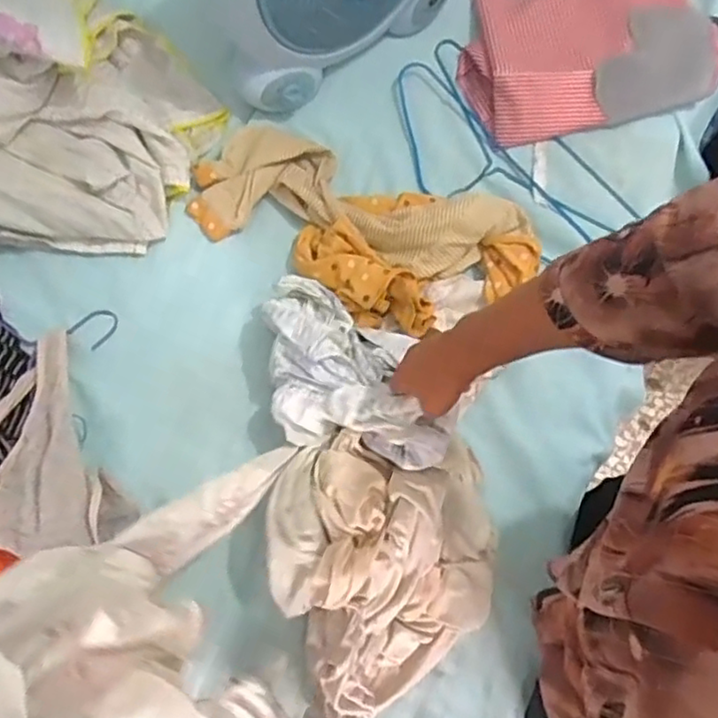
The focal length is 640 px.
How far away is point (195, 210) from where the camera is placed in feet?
2.719

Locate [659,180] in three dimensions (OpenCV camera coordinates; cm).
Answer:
(41.0, -24.4, 85.4)

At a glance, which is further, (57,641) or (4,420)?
(4,420)

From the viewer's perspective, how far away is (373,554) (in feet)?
2.127

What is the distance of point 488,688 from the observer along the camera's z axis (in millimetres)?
697

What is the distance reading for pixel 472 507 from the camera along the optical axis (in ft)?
2.375

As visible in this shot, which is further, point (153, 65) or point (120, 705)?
point (153, 65)

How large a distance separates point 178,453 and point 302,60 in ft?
1.699

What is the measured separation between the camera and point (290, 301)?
755 millimetres

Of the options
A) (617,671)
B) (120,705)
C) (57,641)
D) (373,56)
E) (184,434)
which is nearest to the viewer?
(617,671)

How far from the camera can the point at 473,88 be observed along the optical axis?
0.854 m

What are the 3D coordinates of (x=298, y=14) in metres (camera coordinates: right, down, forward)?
(-0.071, -0.407, 0.747)

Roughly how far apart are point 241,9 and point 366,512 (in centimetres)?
59.6

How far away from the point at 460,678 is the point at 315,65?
762mm

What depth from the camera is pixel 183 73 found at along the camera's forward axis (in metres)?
0.890

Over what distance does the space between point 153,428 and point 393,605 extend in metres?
0.351

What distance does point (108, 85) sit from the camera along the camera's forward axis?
2.681 feet

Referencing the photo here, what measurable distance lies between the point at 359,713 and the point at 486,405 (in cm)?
35.4

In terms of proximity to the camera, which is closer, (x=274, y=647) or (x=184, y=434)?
(x=274, y=647)

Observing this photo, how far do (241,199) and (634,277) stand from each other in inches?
22.62

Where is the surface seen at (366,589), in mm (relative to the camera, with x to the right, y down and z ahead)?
(8, 229, 653)

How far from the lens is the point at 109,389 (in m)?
0.796

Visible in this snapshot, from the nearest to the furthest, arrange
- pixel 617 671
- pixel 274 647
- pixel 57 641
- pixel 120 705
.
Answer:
pixel 617 671 → pixel 57 641 → pixel 120 705 → pixel 274 647
